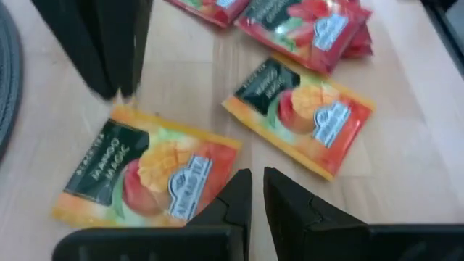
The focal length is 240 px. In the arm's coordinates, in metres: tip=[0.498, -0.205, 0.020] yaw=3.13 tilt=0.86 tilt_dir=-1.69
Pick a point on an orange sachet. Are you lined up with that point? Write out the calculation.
Orange sachet: pixel (146, 174)
Spot straight below the gripper: (249, 185)
Gap right in the image: about -0.054 m
Gap up in the image: about 0.004 m
Image right, in the arm's axes = (cos(yaw), sin(yaw)) = (cos(3.13), sin(3.13)) = (-1.000, 0.012)
Image up, in the arm's axes = (-sin(yaw), cos(yaw)) = (-0.012, -1.000)
Move = gap right * image right + gap up * image up = -0.054 * (-1.000, 0.012) + 0.004 * (-0.012, -1.000) = (0.054, -0.005) m
Target = tip + move = (0.498, -0.205) + (0.054, -0.005) = (0.552, -0.210) m
Distance to move = sqrt(0.054^2 + (-0.005)^2) = 0.054 m
Lined up (within 0.02 m)? 0.054 >= 0.02, so no
